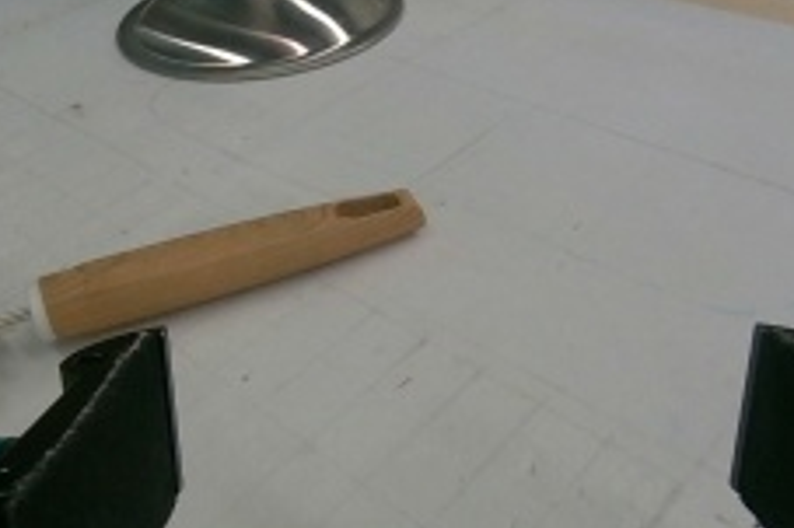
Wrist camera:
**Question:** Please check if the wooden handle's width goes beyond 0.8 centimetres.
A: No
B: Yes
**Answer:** B

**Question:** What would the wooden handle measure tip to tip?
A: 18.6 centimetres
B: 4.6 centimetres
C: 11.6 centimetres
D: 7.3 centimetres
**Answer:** C

